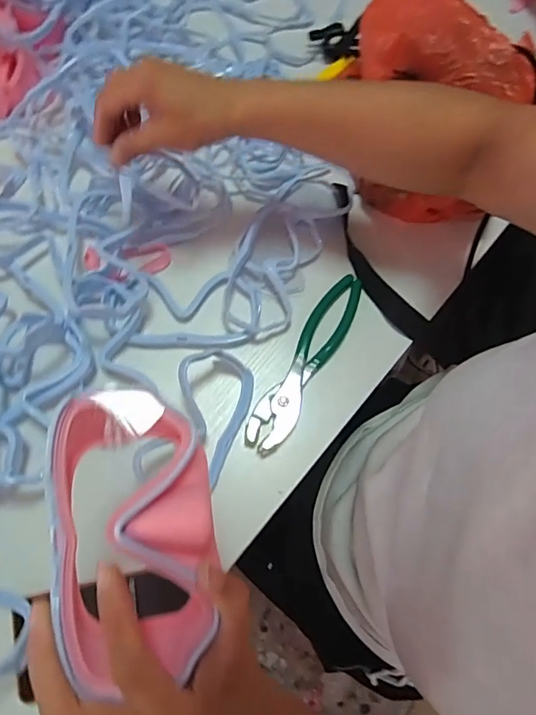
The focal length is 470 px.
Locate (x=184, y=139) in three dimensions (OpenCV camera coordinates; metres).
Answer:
(-0.068, -0.172, 0.381)

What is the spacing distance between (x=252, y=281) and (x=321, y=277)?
7.3cm

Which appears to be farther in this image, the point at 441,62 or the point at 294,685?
the point at 294,685

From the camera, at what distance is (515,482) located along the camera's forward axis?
229 mm

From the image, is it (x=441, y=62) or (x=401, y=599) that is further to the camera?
(x=441, y=62)

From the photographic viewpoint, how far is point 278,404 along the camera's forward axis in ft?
1.443

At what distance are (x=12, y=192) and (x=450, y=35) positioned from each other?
1.504ft

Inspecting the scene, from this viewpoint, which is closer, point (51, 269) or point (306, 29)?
point (51, 269)

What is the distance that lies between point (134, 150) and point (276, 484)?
404 millimetres

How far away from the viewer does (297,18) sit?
2.027 feet

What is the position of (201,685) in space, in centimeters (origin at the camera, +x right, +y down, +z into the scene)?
(-3.2, 15.4, 20.8)

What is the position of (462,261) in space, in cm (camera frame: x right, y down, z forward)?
(20.4, -9.8, 51.7)

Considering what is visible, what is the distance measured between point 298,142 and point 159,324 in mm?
213

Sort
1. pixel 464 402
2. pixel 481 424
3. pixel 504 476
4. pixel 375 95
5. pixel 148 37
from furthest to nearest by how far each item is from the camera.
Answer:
pixel 148 37 > pixel 375 95 > pixel 464 402 > pixel 481 424 > pixel 504 476

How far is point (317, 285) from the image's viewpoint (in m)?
0.489

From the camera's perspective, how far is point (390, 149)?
38.8 cm

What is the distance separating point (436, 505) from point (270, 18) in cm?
61.9

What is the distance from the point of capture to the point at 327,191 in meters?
0.530

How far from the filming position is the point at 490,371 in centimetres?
30.9

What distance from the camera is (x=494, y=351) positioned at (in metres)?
0.330

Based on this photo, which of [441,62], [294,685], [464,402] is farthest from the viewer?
[294,685]

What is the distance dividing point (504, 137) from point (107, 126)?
297 mm

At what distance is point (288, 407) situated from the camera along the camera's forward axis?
438mm
